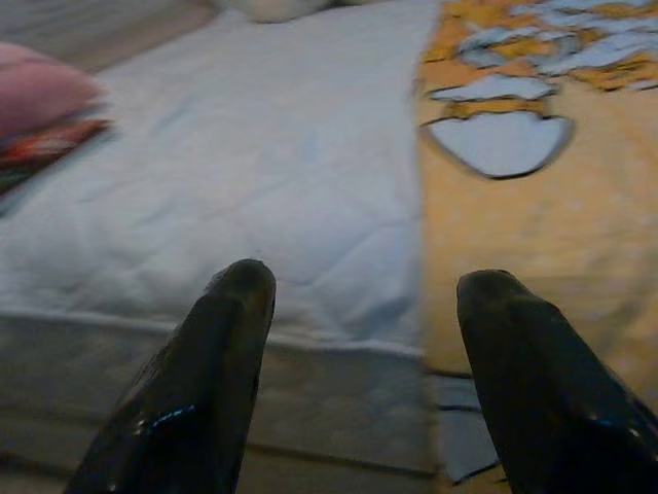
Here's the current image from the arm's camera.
the point at x=336, y=31 rearward offset from the point at x=435, y=273 (m): 0.615
the point at x=535, y=245 to the point at x=435, y=273 dist (m): 0.077
the point at x=309, y=115 depth estimate (m): 0.555
direct distance the point at x=403, y=237–the point at x=112, y=343 (m): 0.319
the point at x=378, y=431–the point at x=336, y=31 distance (m): 0.868
camera range to the point at x=112, y=343 (m): 0.436
